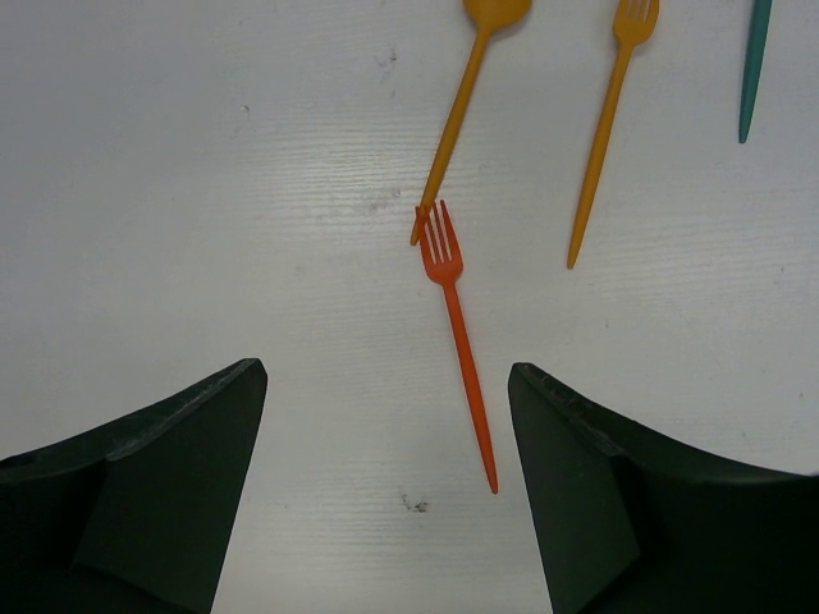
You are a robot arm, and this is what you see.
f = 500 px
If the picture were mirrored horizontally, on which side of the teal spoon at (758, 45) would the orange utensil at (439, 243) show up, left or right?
Right

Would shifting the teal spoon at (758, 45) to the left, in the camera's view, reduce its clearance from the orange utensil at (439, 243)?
Yes

